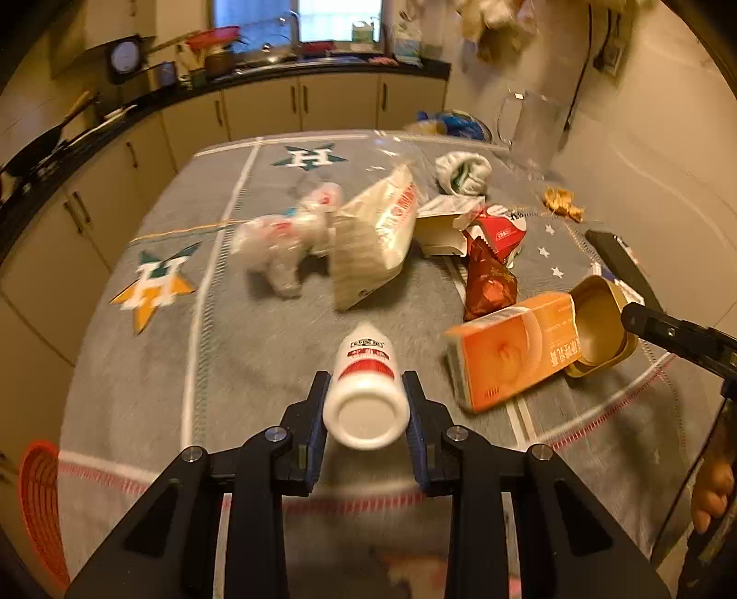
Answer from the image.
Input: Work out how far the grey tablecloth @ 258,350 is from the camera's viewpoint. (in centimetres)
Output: Depth: 17.6 centimetres.
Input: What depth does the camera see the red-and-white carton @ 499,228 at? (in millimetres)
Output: Somewhere near 230 millimetres.
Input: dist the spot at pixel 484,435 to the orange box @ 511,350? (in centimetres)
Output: ~5.4 centimetres
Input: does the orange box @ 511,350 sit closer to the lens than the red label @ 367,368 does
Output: no
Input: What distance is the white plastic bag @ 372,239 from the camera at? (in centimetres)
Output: Somewhere near 16.2 centimetres.
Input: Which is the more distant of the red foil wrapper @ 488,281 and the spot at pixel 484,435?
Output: The red foil wrapper @ 488,281 is the more distant one.
